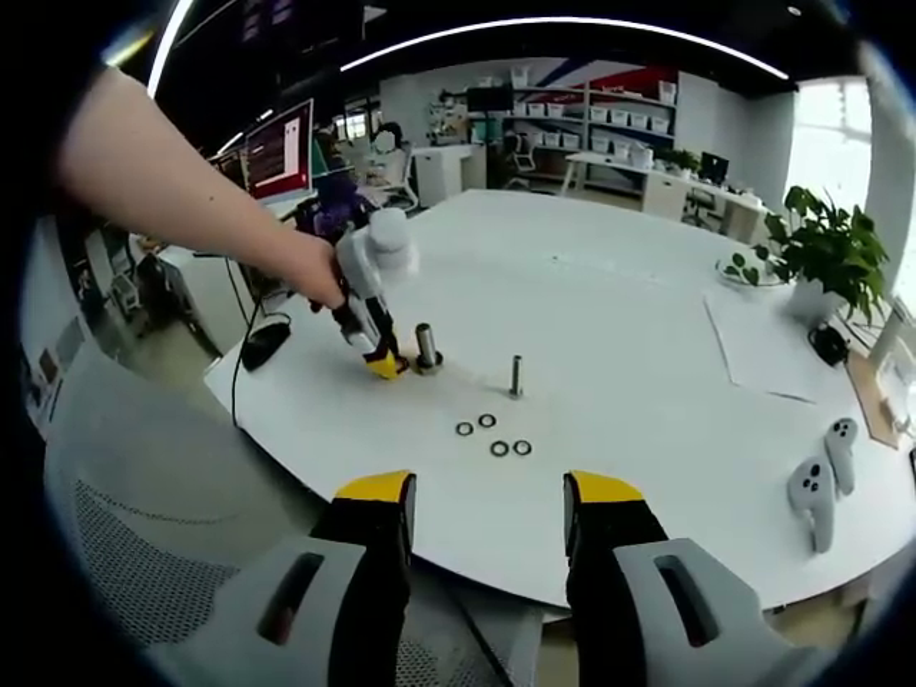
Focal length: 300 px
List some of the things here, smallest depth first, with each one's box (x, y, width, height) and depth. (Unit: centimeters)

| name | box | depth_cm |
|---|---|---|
| black computer mouse | [240, 322, 51, 50] | 42.9 |
| white storage bin | [610, 109, 20, 17] | 349.3 |
| white storage bin | [590, 106, 18, 17] | 365.5 |
| white storage bin | [591, 136, 20, 19] | 400.0 |

